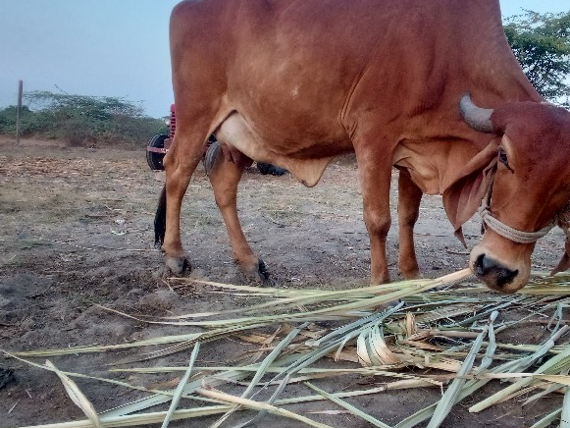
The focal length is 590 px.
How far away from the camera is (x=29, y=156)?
524 inches

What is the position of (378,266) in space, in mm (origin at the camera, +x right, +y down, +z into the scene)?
(542, 305, 3411)

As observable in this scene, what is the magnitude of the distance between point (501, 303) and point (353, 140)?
137cm

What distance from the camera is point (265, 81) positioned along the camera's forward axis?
3.94 metres

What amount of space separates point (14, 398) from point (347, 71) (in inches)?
97.4

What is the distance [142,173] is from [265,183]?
8.14 feet

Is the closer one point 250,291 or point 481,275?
point 481,275

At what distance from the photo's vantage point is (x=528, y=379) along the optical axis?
1.94 meters

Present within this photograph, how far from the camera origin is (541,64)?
55.9ft

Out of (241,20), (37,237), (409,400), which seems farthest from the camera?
(37,237)

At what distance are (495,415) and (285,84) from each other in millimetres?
2535

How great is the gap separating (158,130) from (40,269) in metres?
17.7

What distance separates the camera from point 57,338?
277 cm

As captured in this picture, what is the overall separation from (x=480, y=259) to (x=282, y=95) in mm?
1948

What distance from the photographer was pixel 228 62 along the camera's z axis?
4251 millimetres

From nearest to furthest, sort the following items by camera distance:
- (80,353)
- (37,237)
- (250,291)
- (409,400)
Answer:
(409,400) < (80,353) < (250,291) < (37,237)

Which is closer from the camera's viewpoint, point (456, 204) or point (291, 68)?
point (456, 204)

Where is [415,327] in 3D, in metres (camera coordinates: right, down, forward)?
(0.55, 0.48, 2.47)

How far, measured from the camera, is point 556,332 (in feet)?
7.63

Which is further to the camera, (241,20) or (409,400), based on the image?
(241,20)

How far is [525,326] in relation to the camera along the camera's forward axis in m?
2.55

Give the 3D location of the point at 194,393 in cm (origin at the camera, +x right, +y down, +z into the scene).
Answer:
(-32, 63, 214)

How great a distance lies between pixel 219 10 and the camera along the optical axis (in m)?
4.35
